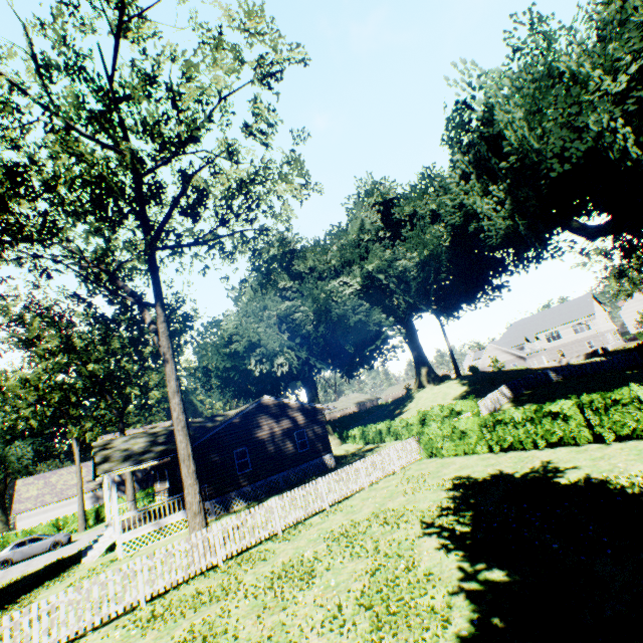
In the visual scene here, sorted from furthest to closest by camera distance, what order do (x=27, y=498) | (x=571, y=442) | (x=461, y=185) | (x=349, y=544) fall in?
(x=27, y=498) > (x=461, y=185) > (x=571, y=442) > (x=349, y=544)

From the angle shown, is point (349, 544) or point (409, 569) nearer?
point (409, 569)

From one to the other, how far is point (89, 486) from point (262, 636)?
54850 millimetres

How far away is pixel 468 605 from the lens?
233 inches

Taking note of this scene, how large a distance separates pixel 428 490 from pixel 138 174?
57.8 ft

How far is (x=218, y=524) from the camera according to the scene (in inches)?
476

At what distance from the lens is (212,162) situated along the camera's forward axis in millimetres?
14172

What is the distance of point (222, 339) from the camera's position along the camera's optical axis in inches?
1334

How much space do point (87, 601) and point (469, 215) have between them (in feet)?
94.8

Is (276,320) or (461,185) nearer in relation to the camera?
(461,185)

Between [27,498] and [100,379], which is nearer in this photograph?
[100,379]

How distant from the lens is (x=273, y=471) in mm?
23359

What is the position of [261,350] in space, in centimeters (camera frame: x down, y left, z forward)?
(271, 566, 3044)

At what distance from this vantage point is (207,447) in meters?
21.6

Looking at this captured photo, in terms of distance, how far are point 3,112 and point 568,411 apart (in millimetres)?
25510

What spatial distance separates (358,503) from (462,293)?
32047 millimetres

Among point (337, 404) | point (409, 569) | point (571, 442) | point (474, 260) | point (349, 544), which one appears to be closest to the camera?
point (409, 569)

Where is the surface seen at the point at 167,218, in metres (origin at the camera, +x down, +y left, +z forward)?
(-4.74, 7.10, 14.80)

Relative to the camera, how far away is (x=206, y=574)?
444 inches

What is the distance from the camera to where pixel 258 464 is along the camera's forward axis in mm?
22969

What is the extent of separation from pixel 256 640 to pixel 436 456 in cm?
1466

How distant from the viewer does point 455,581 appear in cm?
676

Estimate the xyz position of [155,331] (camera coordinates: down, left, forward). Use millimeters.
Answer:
(451, 7855, 15188)
